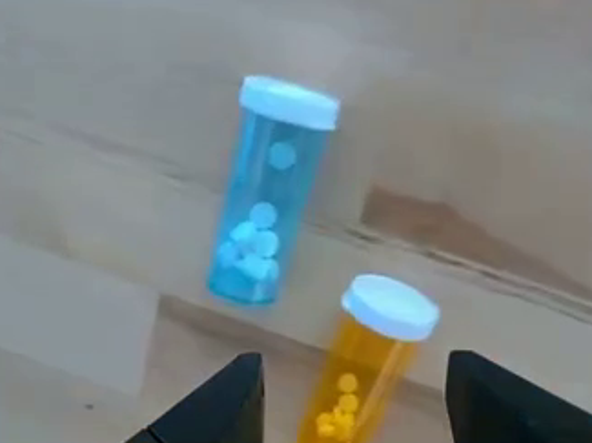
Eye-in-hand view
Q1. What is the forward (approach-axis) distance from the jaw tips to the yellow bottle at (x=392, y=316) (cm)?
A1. 5.7

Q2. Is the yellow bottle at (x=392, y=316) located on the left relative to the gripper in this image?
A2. nope

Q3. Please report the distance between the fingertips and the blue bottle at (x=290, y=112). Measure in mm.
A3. 78

